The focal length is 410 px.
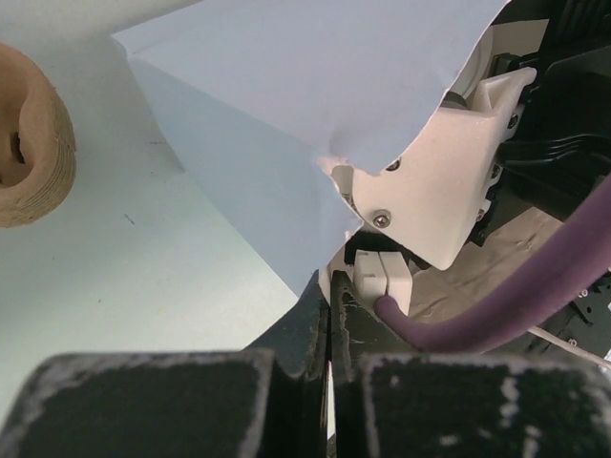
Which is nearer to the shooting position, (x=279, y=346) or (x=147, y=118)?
(x=279, y=346)

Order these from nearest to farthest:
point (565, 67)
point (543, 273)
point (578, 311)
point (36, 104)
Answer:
point (543, 273) → point (565, 67) → point (36, 104) → point (578, 311)

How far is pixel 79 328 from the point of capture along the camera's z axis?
12.11 inches

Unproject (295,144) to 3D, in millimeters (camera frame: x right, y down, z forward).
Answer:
(-3, -23, 114)

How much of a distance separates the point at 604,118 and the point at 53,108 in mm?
288

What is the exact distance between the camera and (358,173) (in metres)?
0.115

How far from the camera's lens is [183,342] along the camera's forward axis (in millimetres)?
322

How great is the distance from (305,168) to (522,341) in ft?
1.223

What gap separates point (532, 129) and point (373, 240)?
2.95 inches

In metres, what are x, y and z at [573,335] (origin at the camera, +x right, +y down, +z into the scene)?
(0.276, 0.110, 0.400)

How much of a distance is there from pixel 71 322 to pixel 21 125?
138mm

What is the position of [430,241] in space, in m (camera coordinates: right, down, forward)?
(0.038, 0.004, 0.123)

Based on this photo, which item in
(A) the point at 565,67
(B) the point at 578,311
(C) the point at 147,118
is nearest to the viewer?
(A) the point at 565,67

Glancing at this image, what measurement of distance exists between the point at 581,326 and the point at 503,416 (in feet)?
1.554

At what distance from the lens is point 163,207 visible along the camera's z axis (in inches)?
13.26

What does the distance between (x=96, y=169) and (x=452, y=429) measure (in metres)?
0.352

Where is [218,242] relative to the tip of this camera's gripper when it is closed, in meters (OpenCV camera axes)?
(-0.081, -0.007, 0.193)

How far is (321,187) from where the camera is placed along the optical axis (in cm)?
11.4

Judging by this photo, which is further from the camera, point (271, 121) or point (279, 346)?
point (271, 121)

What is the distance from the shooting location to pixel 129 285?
320 millimetres

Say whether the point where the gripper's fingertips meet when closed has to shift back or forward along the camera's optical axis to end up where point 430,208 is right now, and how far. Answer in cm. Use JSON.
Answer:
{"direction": "back", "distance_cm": 3.2}

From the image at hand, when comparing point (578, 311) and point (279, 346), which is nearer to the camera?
point (279, 346)

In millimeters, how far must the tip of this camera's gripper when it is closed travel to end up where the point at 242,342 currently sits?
206

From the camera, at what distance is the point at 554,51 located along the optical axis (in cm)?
14.0

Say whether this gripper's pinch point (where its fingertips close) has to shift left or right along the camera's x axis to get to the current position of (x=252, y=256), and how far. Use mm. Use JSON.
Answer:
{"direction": "left", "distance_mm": 53}

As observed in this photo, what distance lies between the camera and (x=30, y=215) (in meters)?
0.263

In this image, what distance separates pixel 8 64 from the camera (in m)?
0.259
